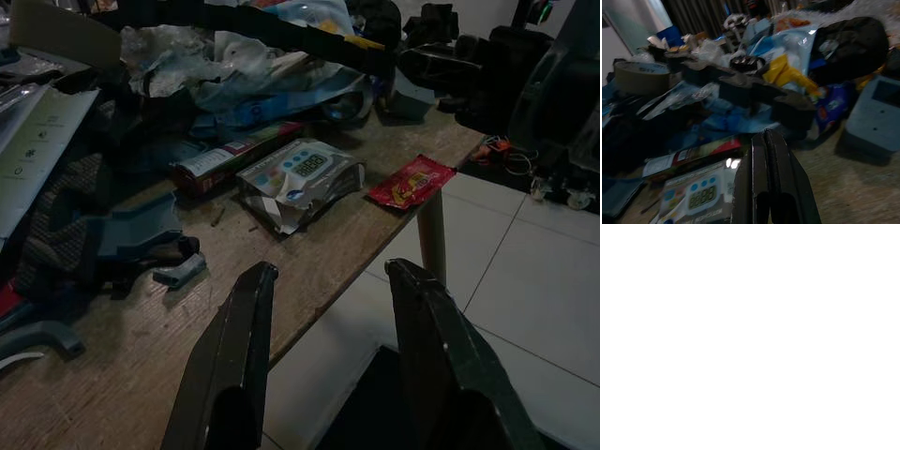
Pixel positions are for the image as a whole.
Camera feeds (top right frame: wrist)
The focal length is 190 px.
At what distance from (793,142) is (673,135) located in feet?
0.590

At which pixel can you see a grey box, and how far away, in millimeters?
(874,114), 182 millimeters

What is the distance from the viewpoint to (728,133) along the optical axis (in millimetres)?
251

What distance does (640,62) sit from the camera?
342mm

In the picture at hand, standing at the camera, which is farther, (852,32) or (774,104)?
(852,32)

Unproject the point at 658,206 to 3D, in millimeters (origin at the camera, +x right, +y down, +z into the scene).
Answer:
(-105, 110, 219)

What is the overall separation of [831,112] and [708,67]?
139mm

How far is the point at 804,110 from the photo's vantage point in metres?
0.153

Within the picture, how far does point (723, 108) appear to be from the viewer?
0.837ft

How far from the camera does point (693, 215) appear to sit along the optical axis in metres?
0.174

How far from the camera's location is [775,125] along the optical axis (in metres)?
0.192

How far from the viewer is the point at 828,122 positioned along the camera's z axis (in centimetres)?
20.5

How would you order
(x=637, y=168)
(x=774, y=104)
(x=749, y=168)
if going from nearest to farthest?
(x=749, y=168) < (x=774, y=104) < (x=637, y=168)

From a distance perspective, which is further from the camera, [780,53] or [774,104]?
[780,53]

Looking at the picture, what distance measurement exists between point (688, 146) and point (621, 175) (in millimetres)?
101

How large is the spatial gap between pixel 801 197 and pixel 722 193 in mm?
133

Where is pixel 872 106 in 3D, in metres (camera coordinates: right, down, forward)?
(0.117, -0.003, 0.187)

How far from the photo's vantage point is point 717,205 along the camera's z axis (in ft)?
0.569
